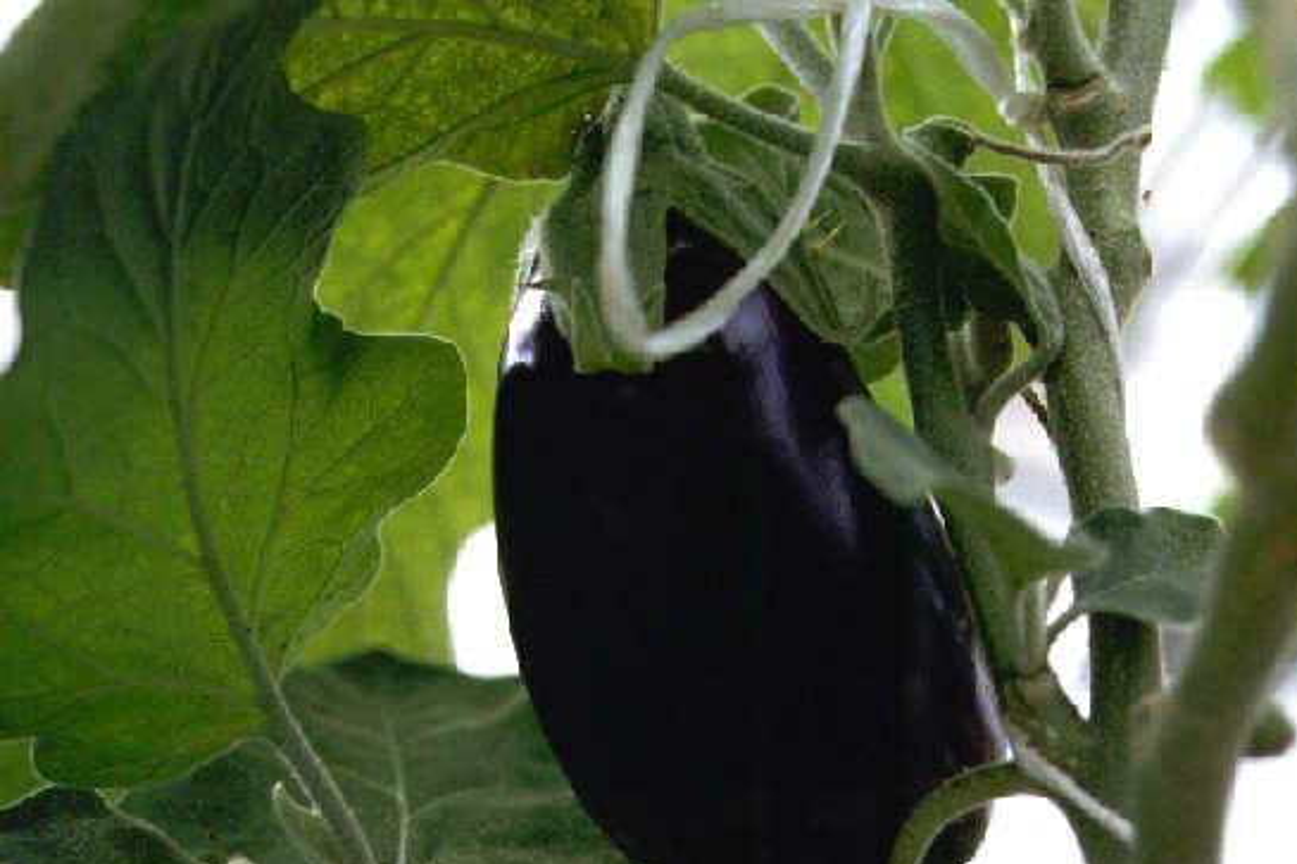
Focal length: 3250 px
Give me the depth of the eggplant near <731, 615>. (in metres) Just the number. 0.669
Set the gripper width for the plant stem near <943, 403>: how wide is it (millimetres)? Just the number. 10
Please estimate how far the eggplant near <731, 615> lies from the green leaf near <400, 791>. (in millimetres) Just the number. 192
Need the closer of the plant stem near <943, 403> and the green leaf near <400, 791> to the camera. plant stem
